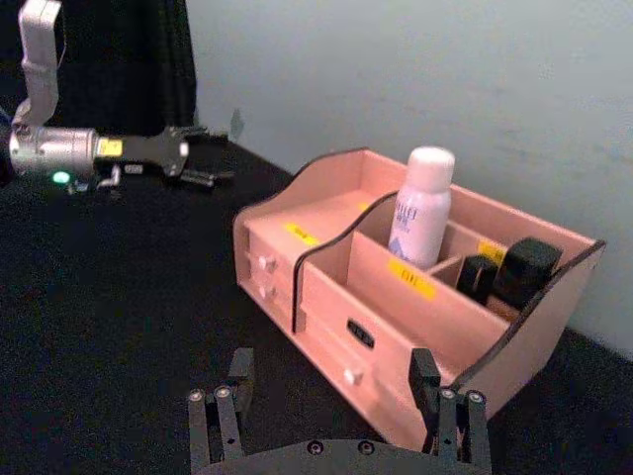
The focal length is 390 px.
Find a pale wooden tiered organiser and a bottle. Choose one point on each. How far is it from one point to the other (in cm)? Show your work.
Pale wooden tiered organiser: at (315, 262), depth ≈ 35.4 cm
Bottle: at (422, 202), depth ≈ 30.7 cm
Difference in the image plane ≈ 9.9 cm
Depth difference = 35.4 - 30.7 = 4.7 cm
Total distance = sqrt(difference in the image plane^2 + depth difference^2) = sqrt(9.9^2 + 4.7^2) = 11.0 cm
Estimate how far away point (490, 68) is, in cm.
42.5
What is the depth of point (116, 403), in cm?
31.7
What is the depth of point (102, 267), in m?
0.475
